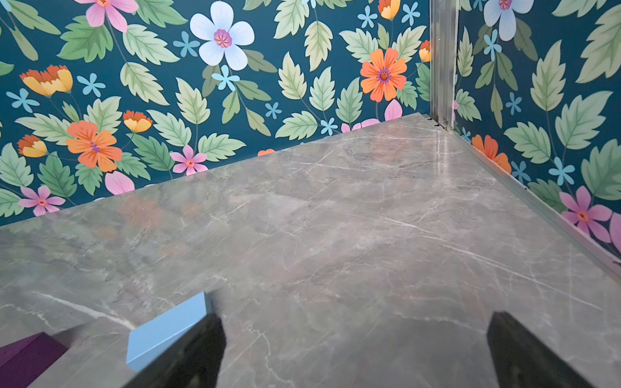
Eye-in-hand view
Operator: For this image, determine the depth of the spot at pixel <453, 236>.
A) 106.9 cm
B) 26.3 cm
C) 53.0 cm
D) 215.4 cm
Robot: B
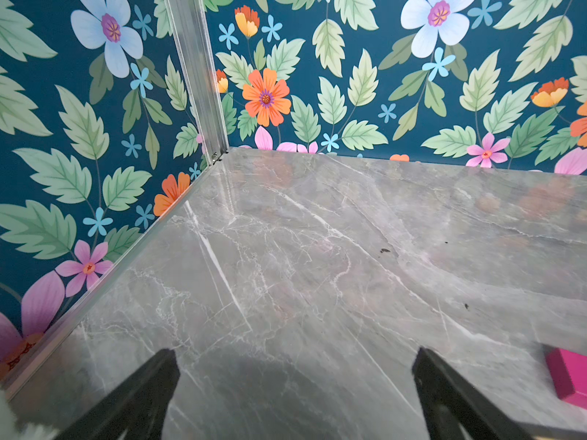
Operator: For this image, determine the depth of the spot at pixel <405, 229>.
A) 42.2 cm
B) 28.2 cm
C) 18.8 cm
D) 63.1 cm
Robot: B
